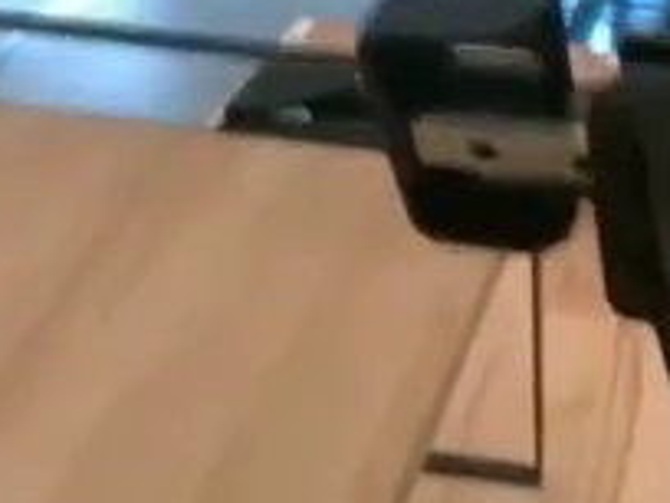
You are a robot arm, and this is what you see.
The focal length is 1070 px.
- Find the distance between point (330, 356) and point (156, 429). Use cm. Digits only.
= 4.6
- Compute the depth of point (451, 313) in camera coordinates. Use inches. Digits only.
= 11.6
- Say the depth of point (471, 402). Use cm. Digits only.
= 47.7
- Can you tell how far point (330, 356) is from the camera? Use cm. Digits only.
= 28.5
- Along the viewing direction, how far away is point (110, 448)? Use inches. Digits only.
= 10.5
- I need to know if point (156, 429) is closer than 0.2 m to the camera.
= No.
